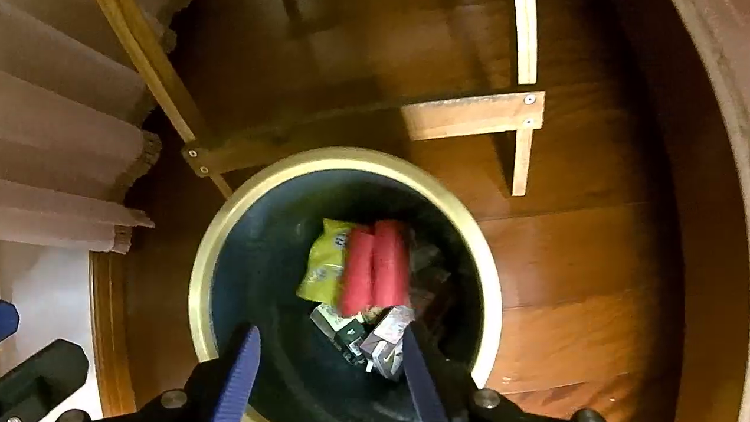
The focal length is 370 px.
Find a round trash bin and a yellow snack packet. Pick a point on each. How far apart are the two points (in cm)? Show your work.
Round trash bin: at (292, 362), depth ~ 37.2 cm
Yellow snack packet: at (320, 267), depth ~ 39.7 cm
Gap across the image ~ 10.5 cm
Depth gap = 39.7 - 37.2 = 2.5 cm
Straight-line distance = sqrt(gap across the image**2 + depth gap**2) = sqrt(10.5**2 + 2.5**2) = 10.8 cm
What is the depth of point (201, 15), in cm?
69.6
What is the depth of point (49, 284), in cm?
47.5
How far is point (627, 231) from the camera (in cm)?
37.3
